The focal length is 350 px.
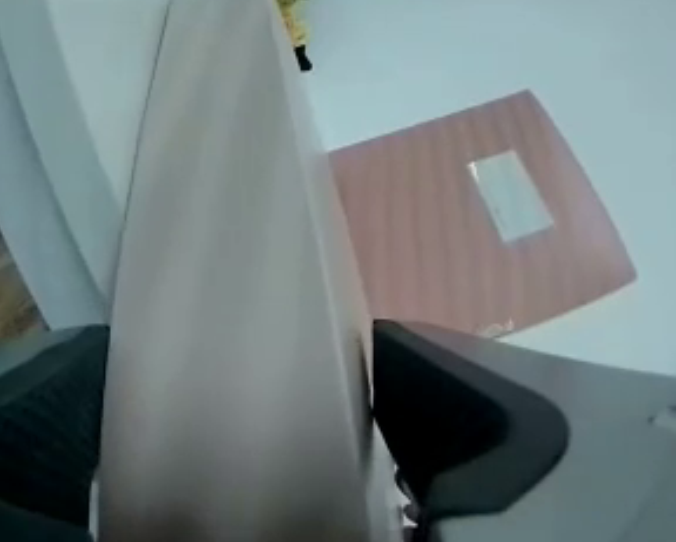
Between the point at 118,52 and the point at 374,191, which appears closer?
the point at 118,52

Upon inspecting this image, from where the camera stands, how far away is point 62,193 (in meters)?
0.091

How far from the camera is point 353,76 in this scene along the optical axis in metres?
0.771

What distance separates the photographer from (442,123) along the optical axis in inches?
15.14

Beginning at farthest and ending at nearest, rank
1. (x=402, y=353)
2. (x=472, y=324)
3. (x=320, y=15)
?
(x=320, y=15), (x=472, y=324), (x=402, y=353)

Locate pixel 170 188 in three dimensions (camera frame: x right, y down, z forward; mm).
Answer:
(-48, -22, 93)

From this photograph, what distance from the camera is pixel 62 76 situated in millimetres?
73

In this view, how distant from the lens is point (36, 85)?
73 millimetres

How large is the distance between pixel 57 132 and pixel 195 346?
0.258ft

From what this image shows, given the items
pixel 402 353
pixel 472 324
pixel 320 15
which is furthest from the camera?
pixel 320 15

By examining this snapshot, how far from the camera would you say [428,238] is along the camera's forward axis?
0.355 meters

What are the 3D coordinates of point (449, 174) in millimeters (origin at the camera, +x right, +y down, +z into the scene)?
(120, -96, 367)

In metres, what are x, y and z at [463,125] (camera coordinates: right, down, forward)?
(0.149, -0.156, 0.380)

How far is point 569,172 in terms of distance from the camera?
0.349 m

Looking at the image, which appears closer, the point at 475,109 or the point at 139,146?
the point at 139,146

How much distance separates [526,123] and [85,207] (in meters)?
0.430

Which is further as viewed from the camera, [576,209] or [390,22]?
[390,22]

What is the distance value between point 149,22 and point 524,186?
0.366 m

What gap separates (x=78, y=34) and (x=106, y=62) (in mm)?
17

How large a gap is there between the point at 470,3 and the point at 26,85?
3.076 feet

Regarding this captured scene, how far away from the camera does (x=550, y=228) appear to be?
33.9 cm

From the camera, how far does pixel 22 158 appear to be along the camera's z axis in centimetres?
8.8

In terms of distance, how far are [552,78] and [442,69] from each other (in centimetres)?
32.0
